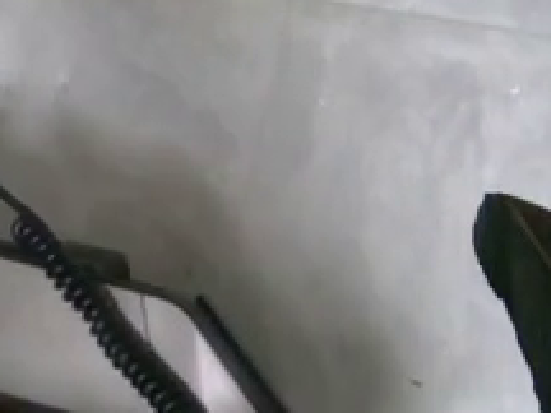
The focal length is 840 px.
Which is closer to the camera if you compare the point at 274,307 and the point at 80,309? The point at 80,309.
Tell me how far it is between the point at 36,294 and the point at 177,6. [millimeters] 336 mm.
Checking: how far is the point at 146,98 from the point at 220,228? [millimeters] 135 mm.
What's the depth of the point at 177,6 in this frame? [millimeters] 745 mm.
